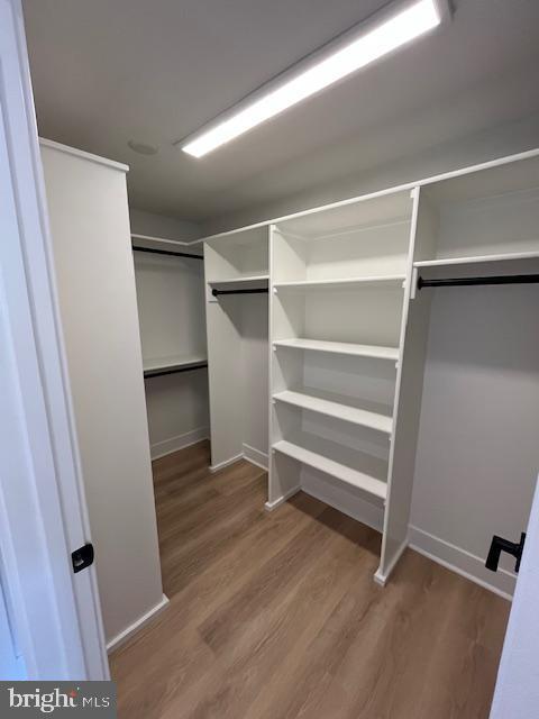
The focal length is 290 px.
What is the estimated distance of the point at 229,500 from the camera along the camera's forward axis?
246cm

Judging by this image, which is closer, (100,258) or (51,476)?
(51,476)

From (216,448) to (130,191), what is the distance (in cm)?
234

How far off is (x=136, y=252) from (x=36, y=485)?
2.55 m

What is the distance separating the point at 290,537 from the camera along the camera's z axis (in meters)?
2.07

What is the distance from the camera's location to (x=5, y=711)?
707 mm

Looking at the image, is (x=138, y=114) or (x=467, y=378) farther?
(x=467, y=378)

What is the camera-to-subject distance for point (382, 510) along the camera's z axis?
82.4 inches

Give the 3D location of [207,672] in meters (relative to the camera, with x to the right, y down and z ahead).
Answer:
(-0.28, 1.43, 1.31)

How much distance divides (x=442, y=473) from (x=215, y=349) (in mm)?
1996

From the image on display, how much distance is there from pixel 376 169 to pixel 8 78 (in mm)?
1847

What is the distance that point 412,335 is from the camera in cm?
155

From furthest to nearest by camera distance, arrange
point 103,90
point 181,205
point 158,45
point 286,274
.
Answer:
point 181,205 → point 286,274 → point 103,90 → point 158,45

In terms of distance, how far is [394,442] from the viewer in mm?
1566

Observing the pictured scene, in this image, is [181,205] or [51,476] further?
[181,205]

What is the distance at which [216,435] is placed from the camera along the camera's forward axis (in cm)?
284

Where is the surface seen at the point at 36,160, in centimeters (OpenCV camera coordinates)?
(-46, -40, 57)

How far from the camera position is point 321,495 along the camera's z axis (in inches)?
96.5

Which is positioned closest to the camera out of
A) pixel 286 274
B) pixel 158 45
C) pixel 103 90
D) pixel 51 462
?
pixel 51 462

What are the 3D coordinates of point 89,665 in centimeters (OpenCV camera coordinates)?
(-47, 79, 75)

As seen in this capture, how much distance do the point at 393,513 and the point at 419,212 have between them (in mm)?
1663

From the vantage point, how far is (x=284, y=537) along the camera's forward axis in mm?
2066

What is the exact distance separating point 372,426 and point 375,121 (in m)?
1.55
